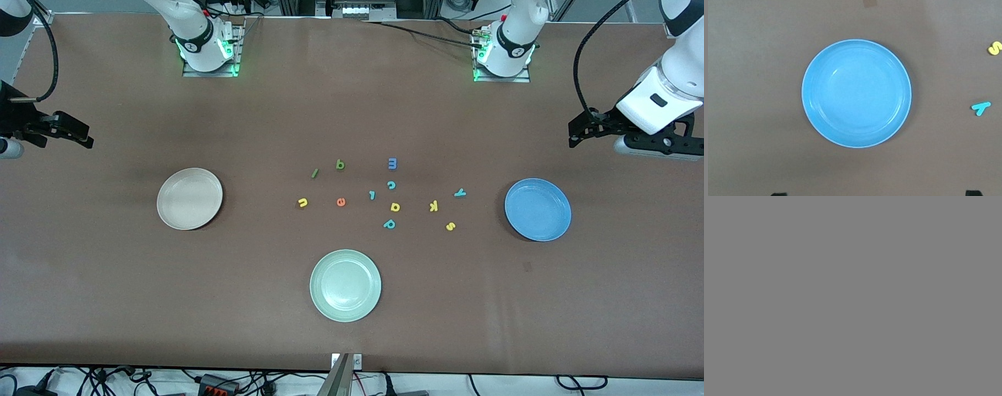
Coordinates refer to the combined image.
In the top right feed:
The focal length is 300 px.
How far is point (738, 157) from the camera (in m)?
0.58
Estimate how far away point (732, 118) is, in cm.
57.1
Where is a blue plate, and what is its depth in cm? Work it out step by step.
Pixel: (856, 94)
Opposite edges: (801, 93), (911, 93)
Size in pixels = 911 - 801 = 110 px
Physical size ≈ 19.9 cm
Distance = focal length × physical size / size in pixels = 300 × 19.9 / 110 = 54.3 cm
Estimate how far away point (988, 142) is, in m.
0.57
